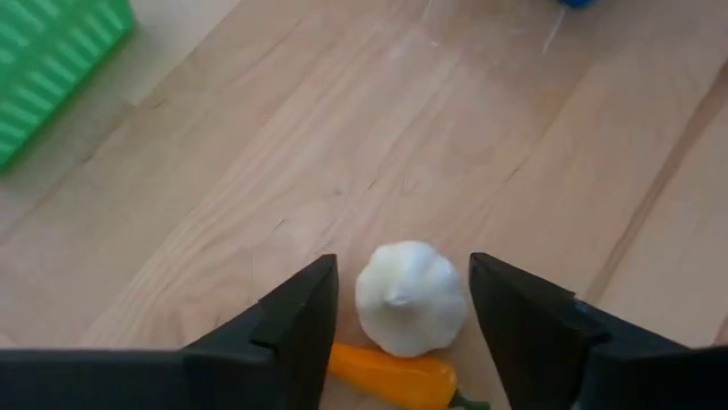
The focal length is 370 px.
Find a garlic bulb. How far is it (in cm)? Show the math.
Position in the image: (411, 301)
Edges: (398, 243), (421, 354)
Apparent size = √((421 - 398)² + (354 - 243)²) = 113 px
Physical size ≈ 3.6 cm
Depth = focal length × physical size / apparent size = 370 × 3.6 / 113 = 11.8 cm
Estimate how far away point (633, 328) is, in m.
0.062
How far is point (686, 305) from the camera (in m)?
0.137
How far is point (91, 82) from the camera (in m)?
0.150
